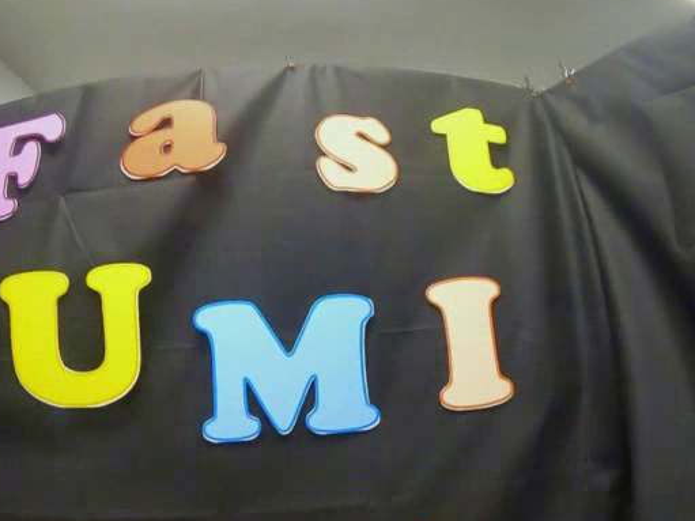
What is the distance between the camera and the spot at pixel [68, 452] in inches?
25.1 inches

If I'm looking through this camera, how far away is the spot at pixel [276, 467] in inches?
28.5 inches

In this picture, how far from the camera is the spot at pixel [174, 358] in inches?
29.7 inches

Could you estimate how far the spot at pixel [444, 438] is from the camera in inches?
31.5 inches

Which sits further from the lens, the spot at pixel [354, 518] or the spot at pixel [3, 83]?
The spot at pixel [3, 83]

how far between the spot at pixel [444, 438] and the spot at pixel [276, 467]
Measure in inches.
13.5 inches

